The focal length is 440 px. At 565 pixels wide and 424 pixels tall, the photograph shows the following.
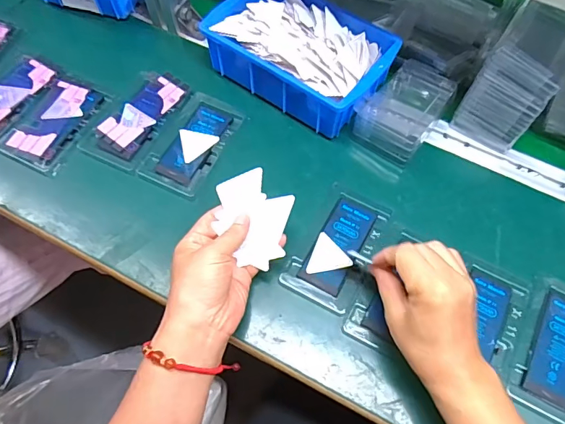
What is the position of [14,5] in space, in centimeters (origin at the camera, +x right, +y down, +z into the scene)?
(-35.7, -27.6, 60.1)

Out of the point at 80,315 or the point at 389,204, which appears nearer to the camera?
the point at 389,204

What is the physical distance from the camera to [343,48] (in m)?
0.483

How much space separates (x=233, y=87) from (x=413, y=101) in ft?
0.727

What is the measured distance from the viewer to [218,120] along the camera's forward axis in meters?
0.512

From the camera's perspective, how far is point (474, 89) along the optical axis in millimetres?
474

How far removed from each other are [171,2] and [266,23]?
132mm

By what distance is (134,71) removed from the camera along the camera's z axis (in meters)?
0.548

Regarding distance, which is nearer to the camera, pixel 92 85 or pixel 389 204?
pixel 389 204

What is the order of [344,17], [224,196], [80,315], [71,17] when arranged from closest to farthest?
[224,196] < [344,17] < [71,17] < [80,315]

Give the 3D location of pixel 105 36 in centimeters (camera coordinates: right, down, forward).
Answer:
(-22.8, -22.7, 57.6)

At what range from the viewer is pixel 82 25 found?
1.921 ft

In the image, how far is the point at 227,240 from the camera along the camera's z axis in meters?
0.376

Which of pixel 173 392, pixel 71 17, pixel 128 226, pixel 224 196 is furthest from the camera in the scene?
pixel 71 17

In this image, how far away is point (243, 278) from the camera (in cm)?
40.5

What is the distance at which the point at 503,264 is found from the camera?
43.5 centimetres

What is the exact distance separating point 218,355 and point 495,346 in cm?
25.3

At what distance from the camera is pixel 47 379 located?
21.51 inches

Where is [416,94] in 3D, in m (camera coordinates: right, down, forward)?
(0.164, -0.144, 0.522)

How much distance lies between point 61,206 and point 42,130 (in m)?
0.100

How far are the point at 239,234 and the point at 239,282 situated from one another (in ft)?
0.153

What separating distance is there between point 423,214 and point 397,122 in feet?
0.432

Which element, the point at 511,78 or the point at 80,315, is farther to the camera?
the point at 80,315
